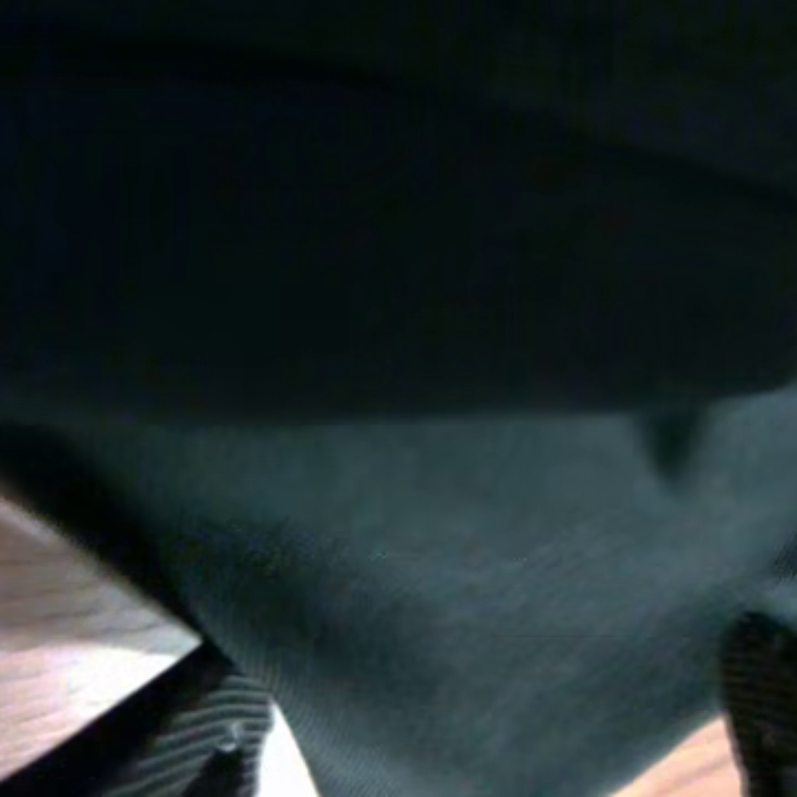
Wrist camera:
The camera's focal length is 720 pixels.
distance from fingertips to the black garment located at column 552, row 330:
4.3 cm
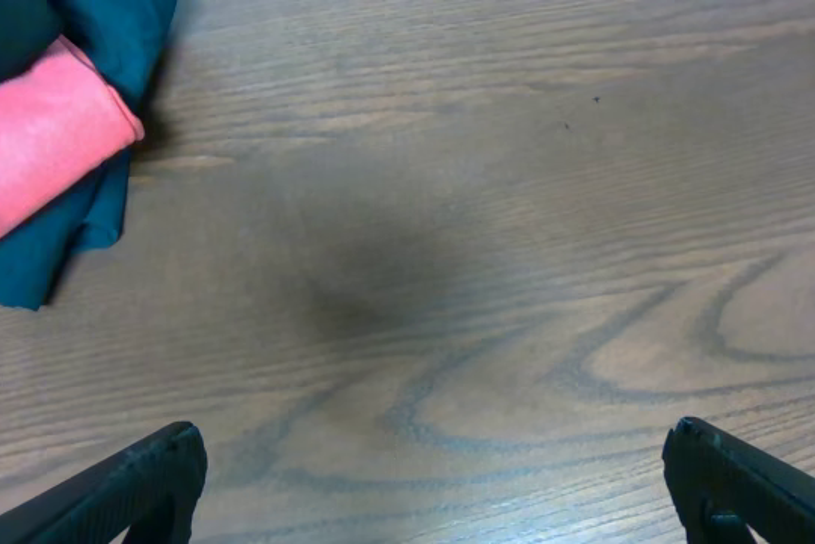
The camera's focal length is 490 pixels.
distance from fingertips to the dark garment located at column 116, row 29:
38.8 cm
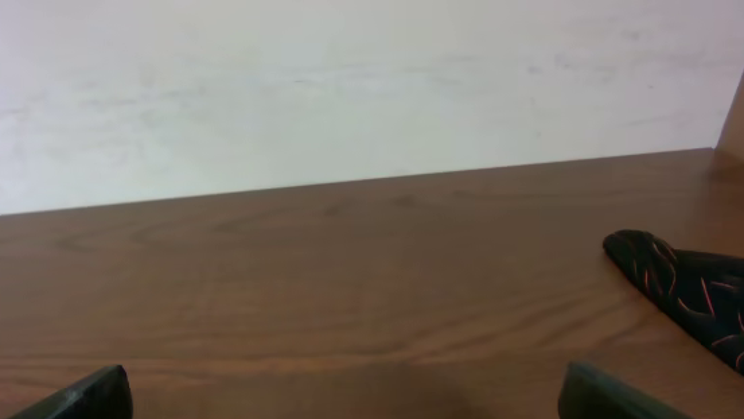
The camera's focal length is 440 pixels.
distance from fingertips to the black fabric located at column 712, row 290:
38.4 cm
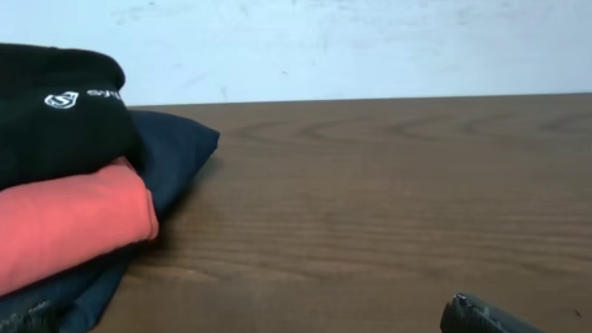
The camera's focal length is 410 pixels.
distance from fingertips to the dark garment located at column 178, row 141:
31.1 cm
